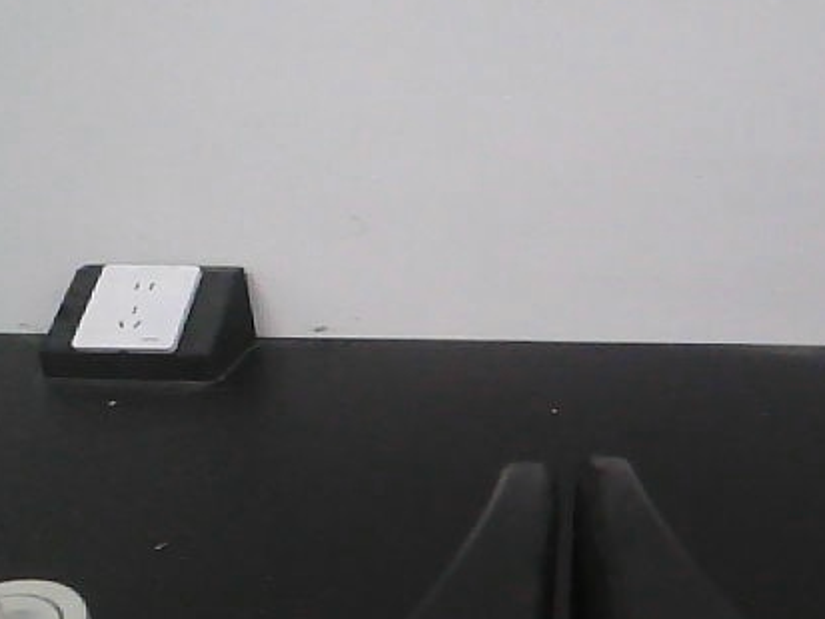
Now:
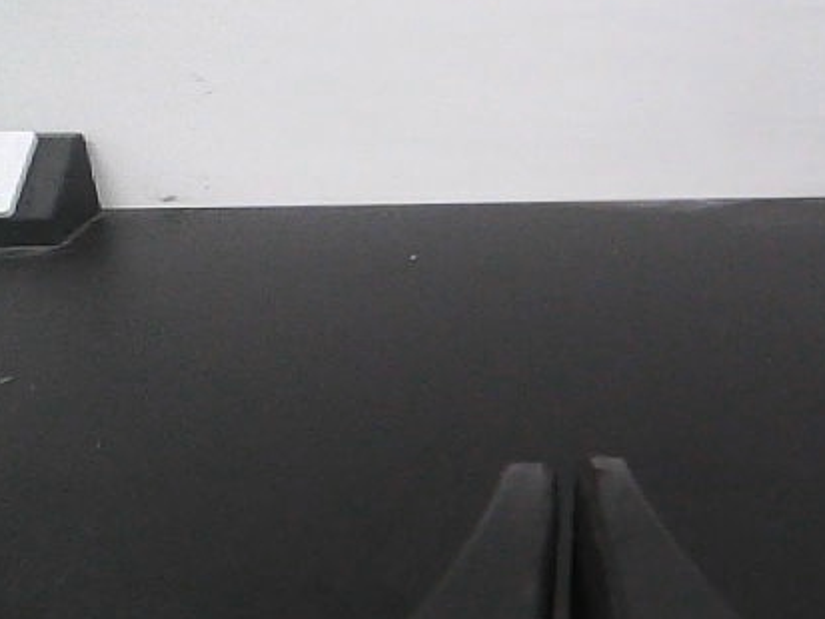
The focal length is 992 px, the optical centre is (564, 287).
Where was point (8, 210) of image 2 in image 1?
[172, 346]
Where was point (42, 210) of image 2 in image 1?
[203, 346]
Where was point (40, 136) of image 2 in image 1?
[205, 270]
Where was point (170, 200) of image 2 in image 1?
[322, 330]
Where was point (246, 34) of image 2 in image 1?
[401, 176]
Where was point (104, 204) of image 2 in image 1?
[260, 333]
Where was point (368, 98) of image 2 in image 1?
[515, 238]
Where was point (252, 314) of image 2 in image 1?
[394, 475]
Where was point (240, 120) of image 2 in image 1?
[391, 257]
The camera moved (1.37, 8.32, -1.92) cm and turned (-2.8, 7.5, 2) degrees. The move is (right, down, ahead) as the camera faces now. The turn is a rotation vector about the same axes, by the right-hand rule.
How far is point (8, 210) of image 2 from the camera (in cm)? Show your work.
In image 1: (172, 346)
Lens distortion: small
With the camera's turn undone = (172, 346) rotated by (2.8, -7.5, -2) degrees = (15, 316)
Shift in y = 316 - 210 = 106 px
Pixels from centre = 316 - 287 = 29 px
Depth = (focal length * move down - pixels from centre * move ahead) / shift = (992 * 8.32 - 29 * (-1.92)) / 106 = (8253.44 - (-55.68)) / 106 = 8309.12 / 106 = 78.4 cm
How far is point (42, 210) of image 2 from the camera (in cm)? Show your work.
In image 1: (203, 346)
Lens distortion: small
With the camera's turn undone = (203, 346) rotated by (2.8, -7.5, -2) degrees = (50, 315)
Shift in y = 315 - 210 = 105 px
Pixels from centre = 315 - 287 = 28 px
Depth = (focal length * move down - pixels from centre * move ahead) / shift = (992 * 8.32 - 28 * (-1.92)) / 105 = (8253.44 - (-53.76)) / 105 = 8307.2 / 105 = 79.1 cm
